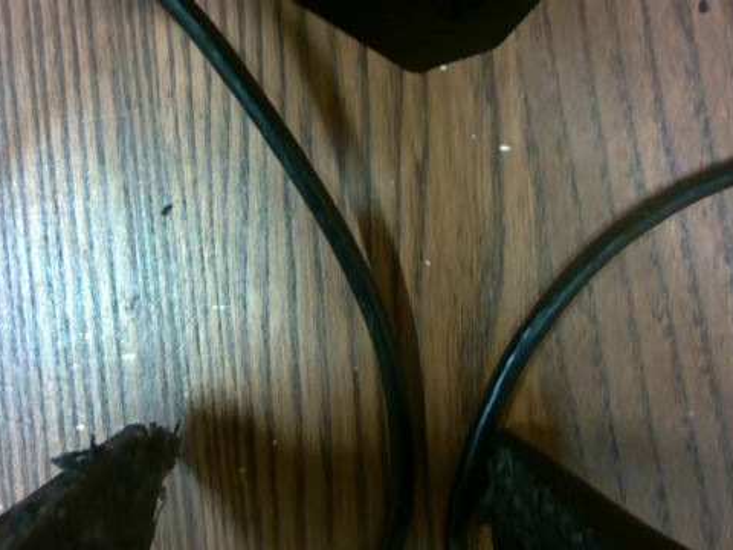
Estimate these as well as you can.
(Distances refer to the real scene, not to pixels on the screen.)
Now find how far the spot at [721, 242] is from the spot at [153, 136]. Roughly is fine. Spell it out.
eleven centimetres
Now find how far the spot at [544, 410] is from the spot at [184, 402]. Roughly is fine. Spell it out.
seven centimetres
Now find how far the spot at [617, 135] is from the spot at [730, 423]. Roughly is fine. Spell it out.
six centimetres
